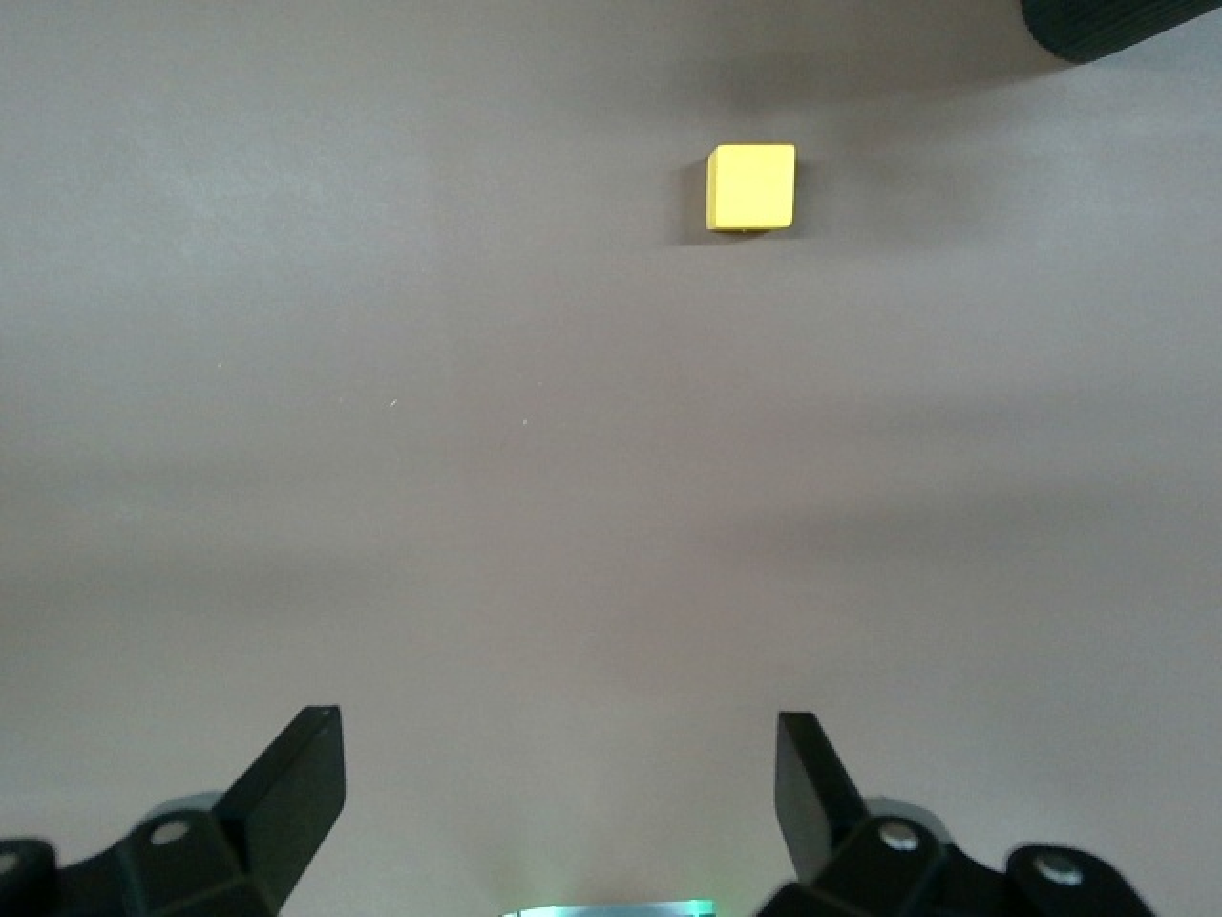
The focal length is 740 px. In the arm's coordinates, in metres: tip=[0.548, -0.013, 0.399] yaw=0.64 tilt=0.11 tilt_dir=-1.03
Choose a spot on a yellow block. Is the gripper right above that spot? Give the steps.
Yellow block: at (749, 172)
Going straight down, the gripper lands at: (601, 421)
Gap right in the picture ≈ 0.098 m
Gap up in the picture ≈ 0.168 m
Picture right, in the arm's axes = (cos(yaw), sin(yaw)) = (cos(0.64), sin(0.64)) = (0.802, 0.597)
Picture up, in the arm's axes = (-sin(yaw), cos(yaw)) = (-0.597, 0.802)
Move = gap right × picture right + gap up × picture up = 0.098 × (0.802, 0.597) + 0.168 × (-0.597, 0.802) = (-0.022, 0.193) m
Goal = tip + move = (0.548, -0.013) + (-0.022, 0.193) = (0.526, 0.180) m
Distance to move = √((-0.022)² + 0.193²) = 0.194 m
Lined up (within 0.02 m)? 0.194 ≥ 0.02, so no
